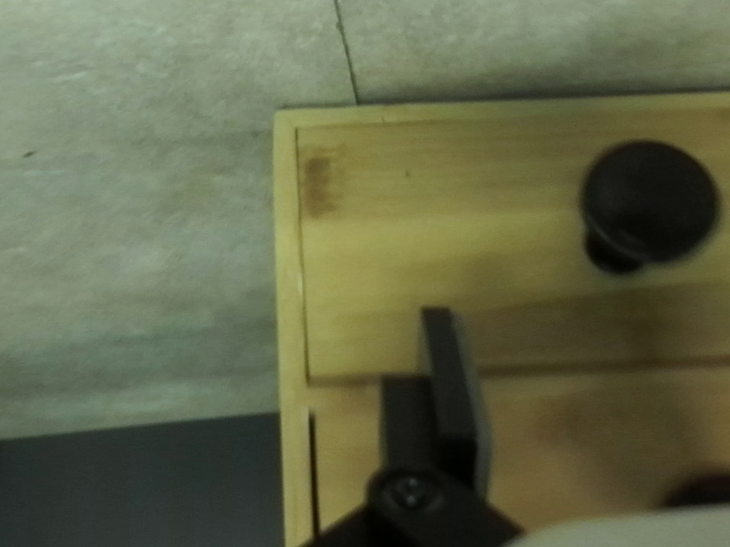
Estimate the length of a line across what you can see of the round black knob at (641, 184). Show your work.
Real span ≈ 2.9 cm
Endpoints: (630, 142), (662, 264)
Span in the image = √((662 − 630)² + (264 − 142)²) = 126 px
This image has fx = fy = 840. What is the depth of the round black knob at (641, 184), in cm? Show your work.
Distance = focal length × real span ÷ span in the image = 840 × 2.9 ÷ 126 = 19.3 cm
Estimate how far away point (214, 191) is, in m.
0.263
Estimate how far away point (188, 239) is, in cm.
29.3
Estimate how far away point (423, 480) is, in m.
0.107
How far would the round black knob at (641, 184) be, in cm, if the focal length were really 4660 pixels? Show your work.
Distance = focal length × real span ÷ span in the image = 4660 × 2.9 ÷ 126 = 107.3 cm
